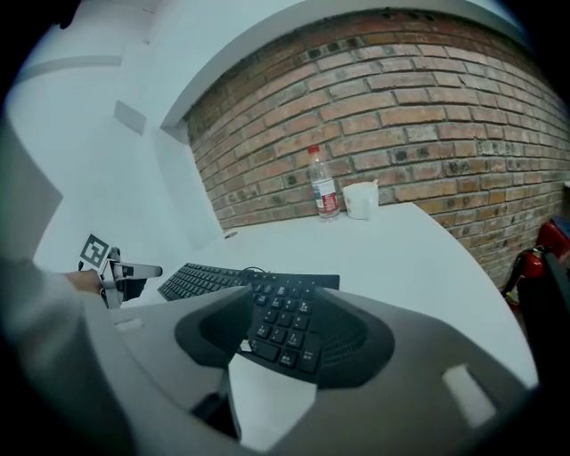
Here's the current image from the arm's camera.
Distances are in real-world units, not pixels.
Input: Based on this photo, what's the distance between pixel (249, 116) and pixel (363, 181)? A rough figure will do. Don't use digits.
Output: Forty-seven centimetres
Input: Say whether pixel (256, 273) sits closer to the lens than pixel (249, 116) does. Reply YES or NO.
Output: YES
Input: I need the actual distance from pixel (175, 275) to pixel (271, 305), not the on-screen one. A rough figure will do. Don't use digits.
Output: Thirty-three centimetres
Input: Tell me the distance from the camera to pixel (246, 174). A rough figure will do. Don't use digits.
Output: Fifty-four centimetres
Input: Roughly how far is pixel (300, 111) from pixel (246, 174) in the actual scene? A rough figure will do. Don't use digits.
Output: Thirty-two centimetres
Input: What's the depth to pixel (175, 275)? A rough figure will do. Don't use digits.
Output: Thirty-one centimetres
